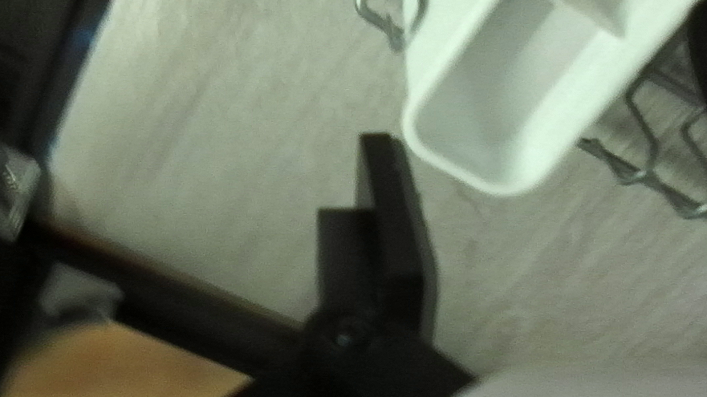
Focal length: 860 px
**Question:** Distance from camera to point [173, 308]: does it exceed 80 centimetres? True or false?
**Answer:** false

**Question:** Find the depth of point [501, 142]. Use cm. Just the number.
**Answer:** 25.1

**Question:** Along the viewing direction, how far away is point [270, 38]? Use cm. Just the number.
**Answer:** 32.8

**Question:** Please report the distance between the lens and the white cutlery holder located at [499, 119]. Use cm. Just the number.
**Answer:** 25.8

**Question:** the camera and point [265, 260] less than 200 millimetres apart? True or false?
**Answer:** false

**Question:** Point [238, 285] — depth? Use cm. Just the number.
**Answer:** 39.1

